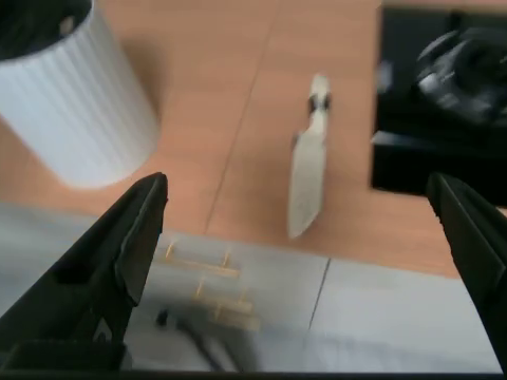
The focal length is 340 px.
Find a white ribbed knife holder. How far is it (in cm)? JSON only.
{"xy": [47, 90], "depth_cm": 32.9}
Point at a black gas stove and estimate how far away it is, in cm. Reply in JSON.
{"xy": [496, 95], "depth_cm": 52.3}
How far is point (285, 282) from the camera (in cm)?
65.5
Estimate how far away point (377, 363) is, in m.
1.06
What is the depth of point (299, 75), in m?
0.57
